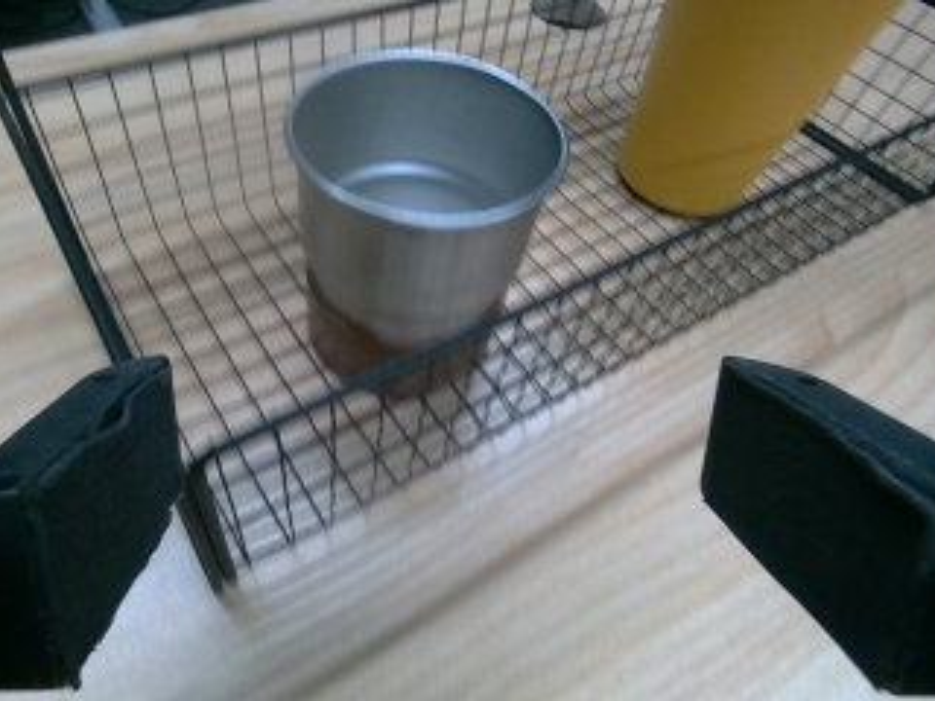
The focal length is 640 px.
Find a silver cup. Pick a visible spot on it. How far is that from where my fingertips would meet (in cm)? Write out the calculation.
Where the fingertips would meet: pixel (431, 393), depth ≈ 11.4 cm
Silver cup: pixel (425, 138), depth ≈ 21.8 cm
Ahead = object depth - fingertip depth = 21.8 - 11.4 = 10.4 cm
Right of the fingertips ≈ 0.7 cm
Down from the fingertips ≈ -8.1 cm
Straight-line distance = √(ahead² + right² + down²) = √(10.4² + 0.7² + (-8.1)²) = 13.2 cm
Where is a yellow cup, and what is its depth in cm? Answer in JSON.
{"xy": [749, 62], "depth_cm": 22.5}
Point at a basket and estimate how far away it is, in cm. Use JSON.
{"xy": [147, 138], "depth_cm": 29.9}
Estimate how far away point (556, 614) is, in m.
0.18
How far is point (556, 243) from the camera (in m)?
0.27
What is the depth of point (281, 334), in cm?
23.6
